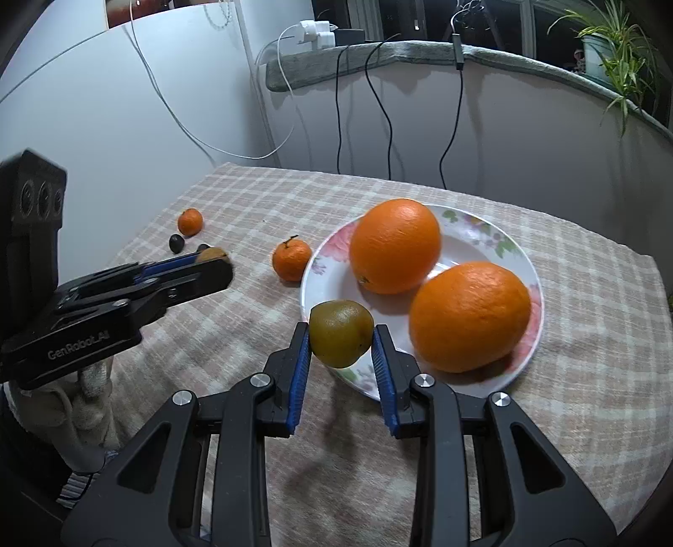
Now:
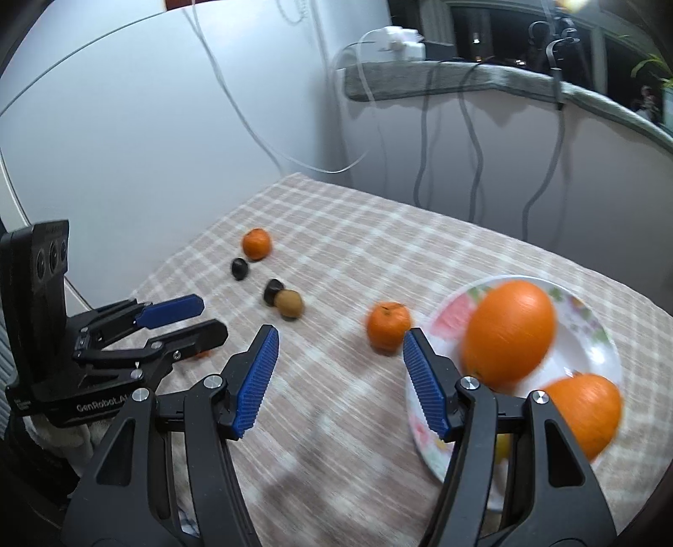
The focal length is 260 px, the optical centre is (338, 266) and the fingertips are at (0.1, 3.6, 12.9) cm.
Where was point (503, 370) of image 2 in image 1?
[385, 271]
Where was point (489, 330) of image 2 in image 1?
[365, 237]
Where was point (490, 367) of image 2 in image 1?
[372, 269]
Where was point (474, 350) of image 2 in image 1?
[356, 258]
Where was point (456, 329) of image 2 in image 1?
[346, 250]
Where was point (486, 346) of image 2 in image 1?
[364, 251]
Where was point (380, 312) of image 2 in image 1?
[281, 247]
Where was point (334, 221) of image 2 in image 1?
[255, 194]
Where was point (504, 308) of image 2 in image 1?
[379, 218]
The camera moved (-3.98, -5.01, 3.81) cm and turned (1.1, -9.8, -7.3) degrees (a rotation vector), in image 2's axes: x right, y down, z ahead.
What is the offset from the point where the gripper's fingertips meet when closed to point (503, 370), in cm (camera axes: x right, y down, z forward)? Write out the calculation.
In image 1: (385, 271)
Lens distortion: too large to triangulate
Depth by eye ~ 12.0 cm
Right of the camera ~ 9.6 cm
Down from the camera ~ 6.1 cm
From the fingertips = (right, down, depth) - fingertips = (9.6, 6.1, 12.0) - (0.1, 3.6, 12.9) = (9.5, 2.5, -0.9) cm
Between the fingers? no
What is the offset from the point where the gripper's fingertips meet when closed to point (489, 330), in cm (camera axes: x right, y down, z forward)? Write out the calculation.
In image 1: (365, 237)
Lens distortion: too large to triangulate
Depth by eye ~ 13.1 cm
Right of the camera ~ 8.9 cm
Down from the camera ~ 3.8 cm
From the fingertips = (right, down, depth) - fingertips = (8.9, 3.8, 13.1) - (0.1, 3.6, 12.9) = (8.8, 0.2, 0.2) cm
Between the fingers? no
